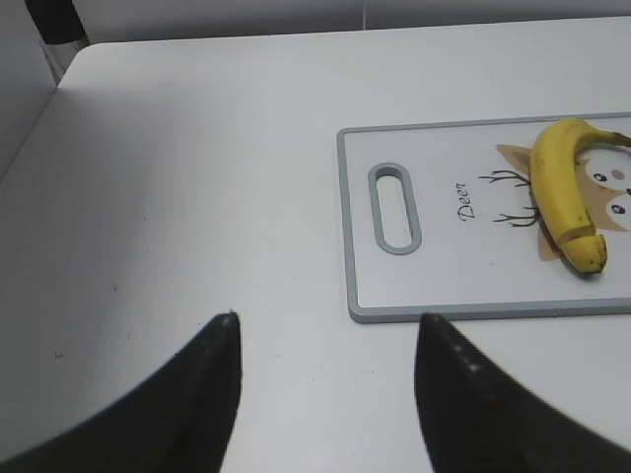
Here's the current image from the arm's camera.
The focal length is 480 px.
Looking at this photo, what's the depth of the spot at pixel x=92, y=347? I need it in m. -> ~0.372 m
Looking at this photo, what's the depth of the spot at pixel x=594, y=278? I need it in m. -> ~0.386 m
Looking at this photo, what's the depth of the spot at pixel x=191, y=293? I need it in m. -> ~0.399 m
Looking at this photo, what's the depth of the spot at pixel x=569, y=181? I need it in m. -> ~0.407 m
Looking at this photo, what's the depth of the spot at pixel x=585, y=191? I need it in m. -> ~0.443 m
